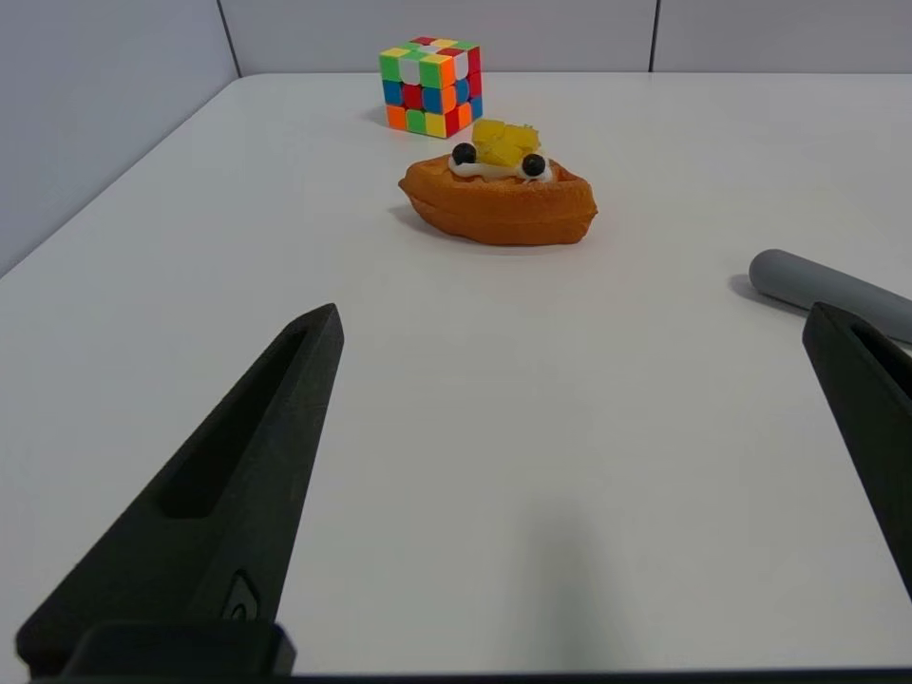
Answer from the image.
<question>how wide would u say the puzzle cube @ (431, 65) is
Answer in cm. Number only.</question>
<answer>7.5</answer>
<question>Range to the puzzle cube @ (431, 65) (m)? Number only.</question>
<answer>0.437</answer>
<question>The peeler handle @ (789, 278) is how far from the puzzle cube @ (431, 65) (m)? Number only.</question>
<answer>0.296</answer>
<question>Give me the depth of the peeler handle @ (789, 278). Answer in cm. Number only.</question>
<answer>29.6</answer>
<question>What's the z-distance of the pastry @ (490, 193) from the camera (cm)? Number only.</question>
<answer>32.7</answer>
